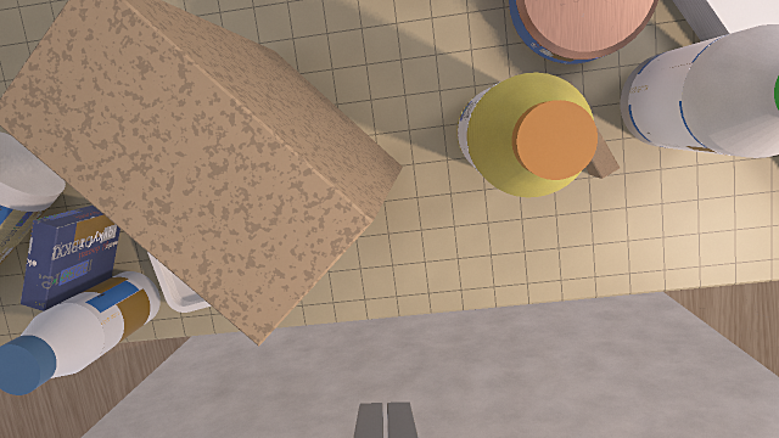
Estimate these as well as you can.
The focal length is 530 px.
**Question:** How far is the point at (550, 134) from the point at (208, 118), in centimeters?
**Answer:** 12.3 centimetres

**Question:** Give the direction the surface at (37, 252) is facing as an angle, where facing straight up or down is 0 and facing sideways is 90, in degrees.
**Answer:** 0 deg

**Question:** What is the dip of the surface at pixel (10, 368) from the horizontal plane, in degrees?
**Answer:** 0 deg

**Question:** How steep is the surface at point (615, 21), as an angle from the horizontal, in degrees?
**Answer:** 0 deg

